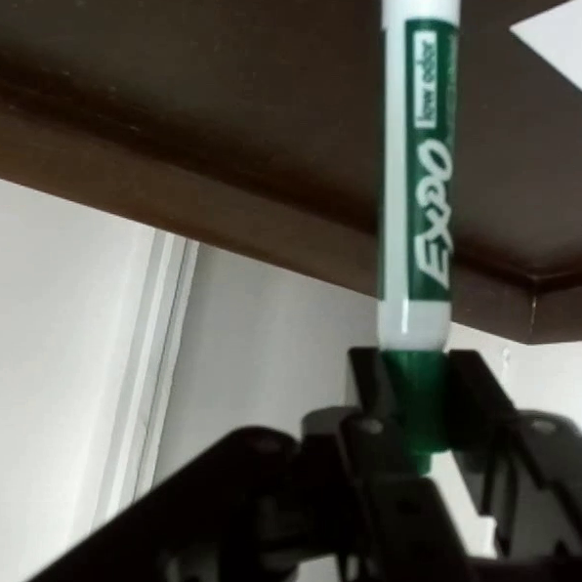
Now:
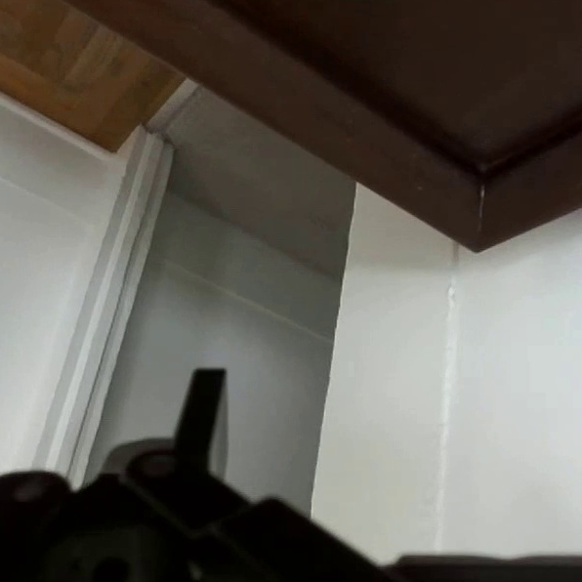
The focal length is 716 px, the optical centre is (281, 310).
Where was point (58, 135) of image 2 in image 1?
hidden
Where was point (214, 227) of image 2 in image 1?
hidden
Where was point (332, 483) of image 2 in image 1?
hidden
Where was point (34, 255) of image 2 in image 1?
hidden
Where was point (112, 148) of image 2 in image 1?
hidden
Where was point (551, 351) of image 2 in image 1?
out of view
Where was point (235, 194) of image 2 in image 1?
hidden
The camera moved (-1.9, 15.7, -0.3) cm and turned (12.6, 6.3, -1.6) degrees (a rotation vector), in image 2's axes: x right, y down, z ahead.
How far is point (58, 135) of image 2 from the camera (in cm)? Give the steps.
Same point in image 1: hidden, so can't triangulate
Estimated depth ≈ 161.3 cm
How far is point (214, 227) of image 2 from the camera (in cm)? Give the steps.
Same point in image 1: hidden, so can't triangulate
Estimated depth ≈ 187.0 cm
